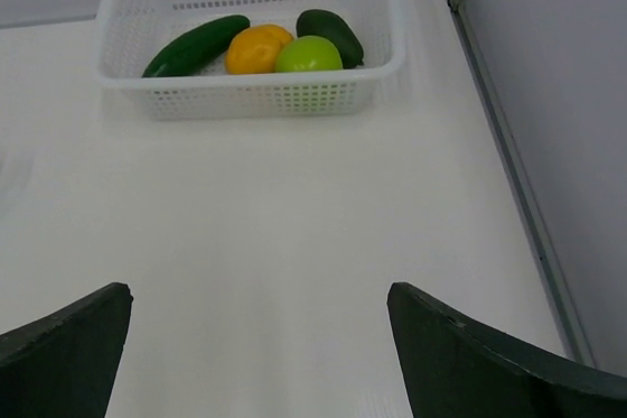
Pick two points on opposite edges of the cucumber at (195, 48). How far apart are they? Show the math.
Actual size: about 4.6 cm
Edges: (185, 32), (206, 64)
Apparent size = sqrt((206 - 185)^2 + (64 - 32)^2) = 38 px
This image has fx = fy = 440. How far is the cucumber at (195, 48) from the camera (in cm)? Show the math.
Distance = focal length * actual size / apparent size = 440 * 4.6 / 38 = 53.3 cm
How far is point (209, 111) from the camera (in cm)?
53.8
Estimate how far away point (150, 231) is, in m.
0.50
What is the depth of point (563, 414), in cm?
6.3
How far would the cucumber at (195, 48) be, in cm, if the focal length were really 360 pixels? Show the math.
Distance = focal length * actual size / apparent size = 360 * 4.6 / 38 = 43.6 cm
